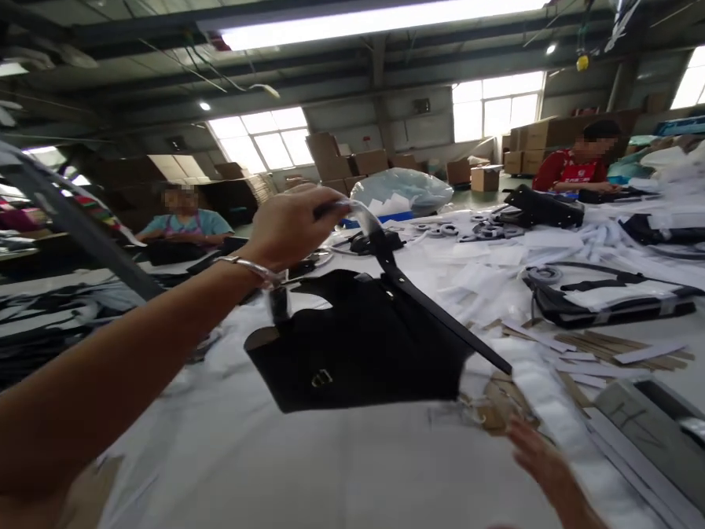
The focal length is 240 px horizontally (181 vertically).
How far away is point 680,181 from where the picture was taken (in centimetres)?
121.1

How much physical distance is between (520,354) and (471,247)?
61.3 centimetres

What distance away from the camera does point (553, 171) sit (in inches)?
55.02

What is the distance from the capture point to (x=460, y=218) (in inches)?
51.52

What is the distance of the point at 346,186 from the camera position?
4.136 metres

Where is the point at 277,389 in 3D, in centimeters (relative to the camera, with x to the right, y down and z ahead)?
(-9.7, 22.5, 35.2)

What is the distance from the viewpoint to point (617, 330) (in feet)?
1.502

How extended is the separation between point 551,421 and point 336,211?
52.2cm

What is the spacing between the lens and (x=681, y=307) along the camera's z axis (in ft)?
1.454

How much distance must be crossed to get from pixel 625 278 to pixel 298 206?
0.850 meters

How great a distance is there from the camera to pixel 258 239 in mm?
242

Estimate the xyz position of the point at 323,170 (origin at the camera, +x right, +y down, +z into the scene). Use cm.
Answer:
(-39.7, -184.3, 370.7)

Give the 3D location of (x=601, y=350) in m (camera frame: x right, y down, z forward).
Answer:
(0.504, 0.233, 0.420)

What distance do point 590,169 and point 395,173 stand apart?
1.713m

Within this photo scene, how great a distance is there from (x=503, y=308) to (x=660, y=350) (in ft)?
0.984

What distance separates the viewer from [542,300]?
21.78 inches

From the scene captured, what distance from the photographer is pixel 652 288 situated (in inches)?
18.45
